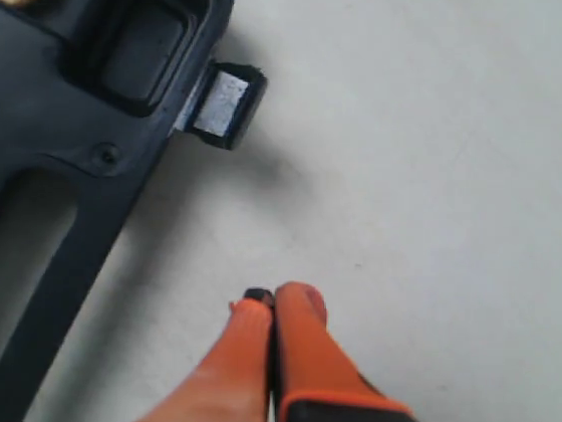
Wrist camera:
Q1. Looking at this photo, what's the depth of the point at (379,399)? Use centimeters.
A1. 7.4

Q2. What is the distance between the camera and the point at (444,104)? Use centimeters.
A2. 18.7

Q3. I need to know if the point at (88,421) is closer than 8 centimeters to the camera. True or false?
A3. false

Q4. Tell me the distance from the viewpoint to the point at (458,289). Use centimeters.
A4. 18.8

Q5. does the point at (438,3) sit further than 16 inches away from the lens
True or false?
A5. false

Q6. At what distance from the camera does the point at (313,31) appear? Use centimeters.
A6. 17.9

